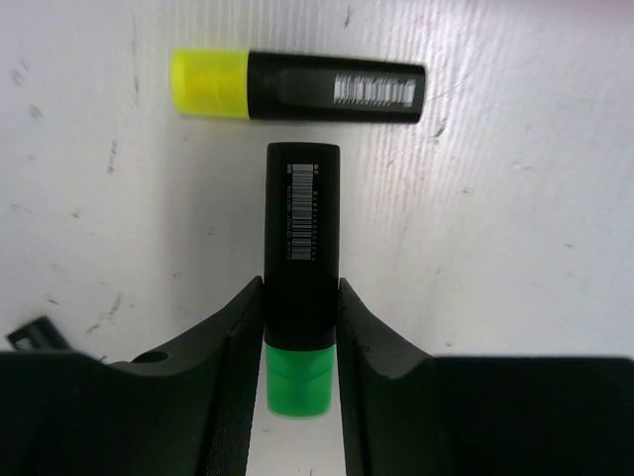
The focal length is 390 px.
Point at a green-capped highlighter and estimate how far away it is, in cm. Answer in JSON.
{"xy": [302, 171], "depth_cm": 12.6}
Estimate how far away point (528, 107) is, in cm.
16.7
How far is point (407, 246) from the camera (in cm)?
19.1
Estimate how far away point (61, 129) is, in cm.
18.3
